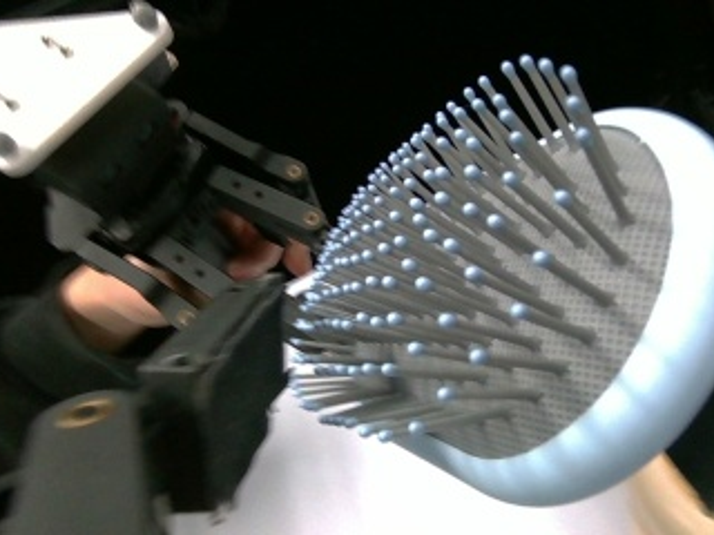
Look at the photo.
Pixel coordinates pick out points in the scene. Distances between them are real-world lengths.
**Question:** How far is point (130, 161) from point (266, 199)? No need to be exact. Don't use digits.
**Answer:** Five centimetres

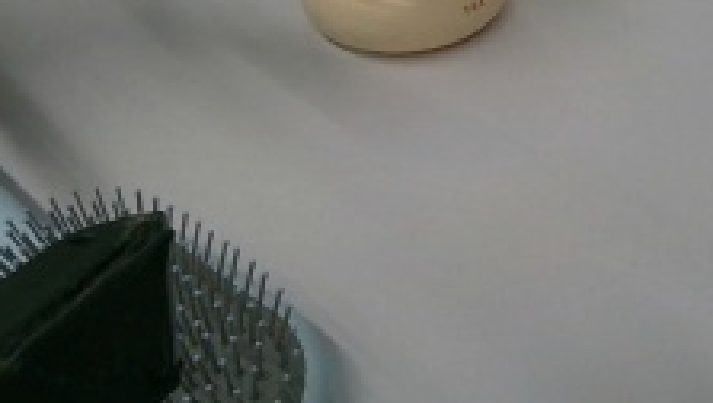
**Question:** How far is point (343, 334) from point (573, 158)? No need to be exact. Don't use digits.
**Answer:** Eleven centimetres

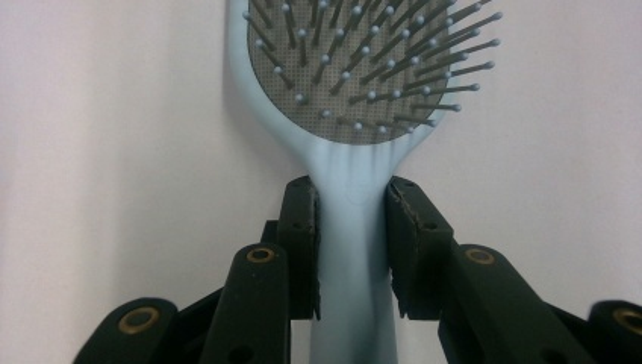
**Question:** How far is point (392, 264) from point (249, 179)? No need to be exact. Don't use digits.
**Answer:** Six centimetres

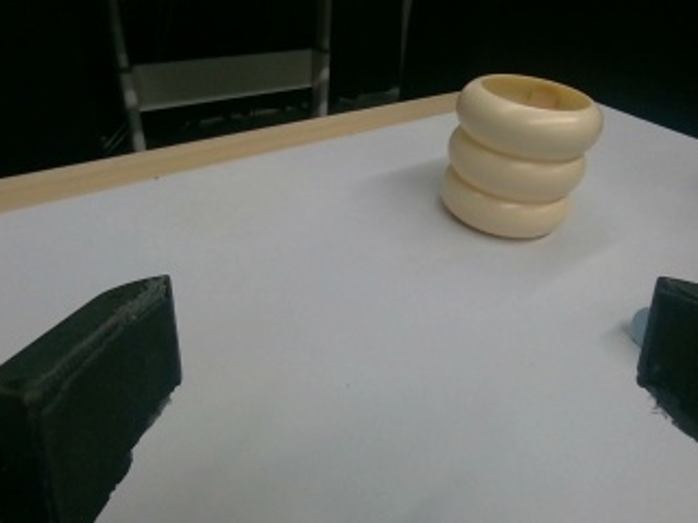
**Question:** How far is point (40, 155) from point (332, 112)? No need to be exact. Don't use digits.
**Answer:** One hundred thirty-six centimetres

